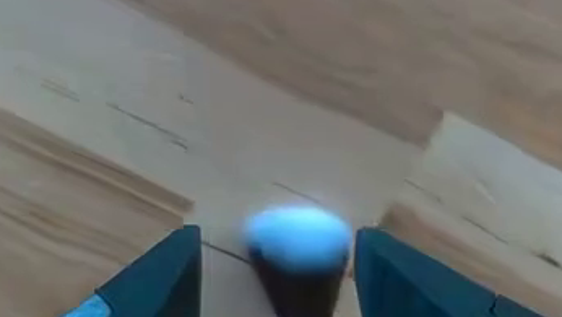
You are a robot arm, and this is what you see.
The z-distance from the camera to the surface at (5, 88) is 4.3 in.
Measured from the camera, the surface at (168, 18) is 4.2 in away.
The distance between the lens and the surface at (479, 150) is 4.7 in.
The surface at (510, 112) sits 4.6 in from the camera.
The camera sees the surface at (325, 244) at a depth of 4.7 in.
Seen from the camera, the surface at (358, 260) lies at a depth of 4.2 in.
